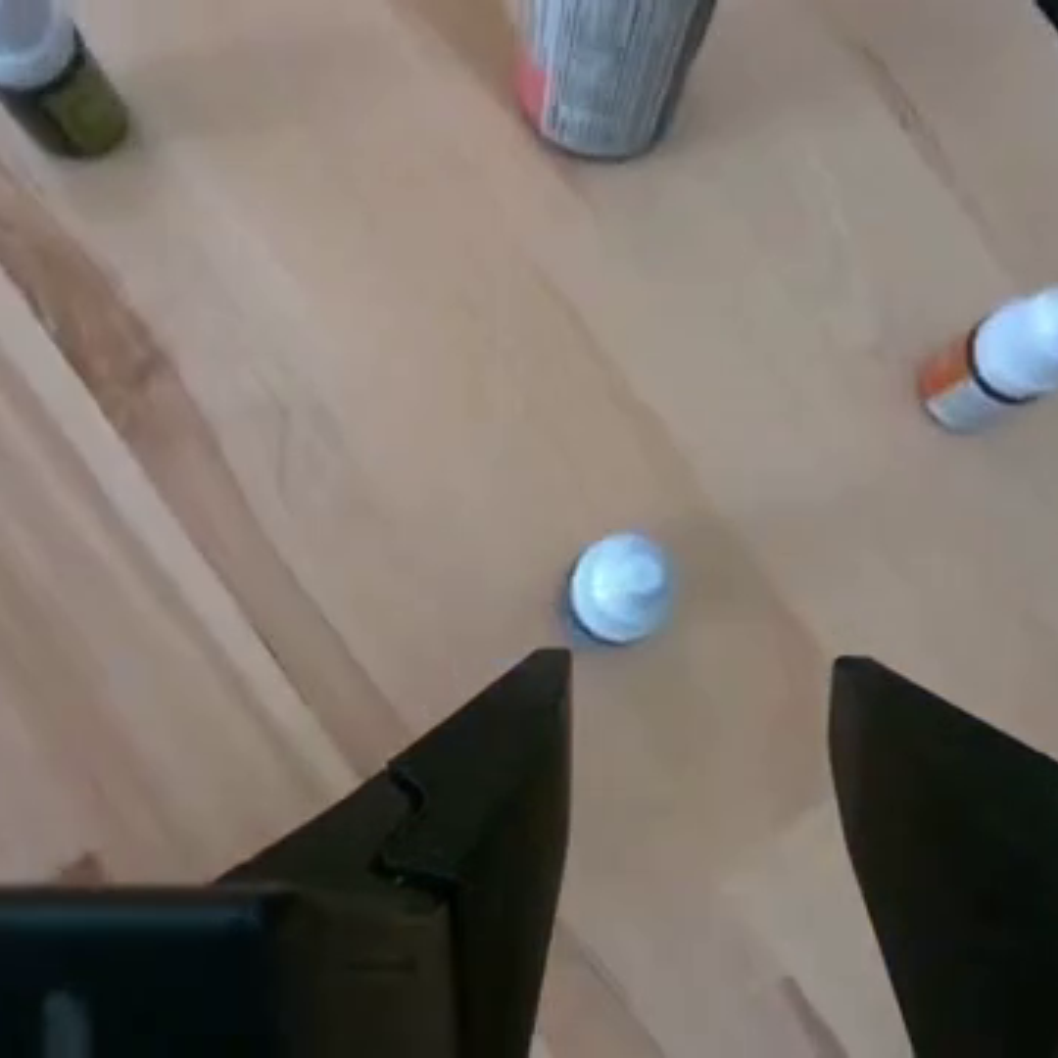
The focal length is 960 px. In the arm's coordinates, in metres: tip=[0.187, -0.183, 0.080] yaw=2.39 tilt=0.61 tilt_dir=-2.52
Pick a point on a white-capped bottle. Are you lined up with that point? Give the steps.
White-capped bottle: pixel (621, 592)
Going straight down, the gripper lands at: (625, 737)
Error right in the picture ~ -0.006 m
Error up in the picture ~ 0.021 m
Picture right, in the arm's axes = (cos(yaw), sin(yaw)) = (cos(2.39), sin(2.39)) = (-0.731, 0.683)
Picture up, in the arm's axes = (-sin(yaw), cos(yaw)) = (-0.683, -0.731)
Move = error right * picture right + error up * picture up = -0.006 * (-0.731, 0.683) + 0.021 * (-0.683, -0.731) = (-0.010, -0.019) m
Goal = tip + move = (0.187, -0.183) + (-0.010, -0.019) = (0.177, -0.202) m
Distance to move = sqrt((-0.010)**2 + (-0.019)**2) = 0.021 m
Lined up (within 0.02 m)? 0.021 >= 0.02, so no
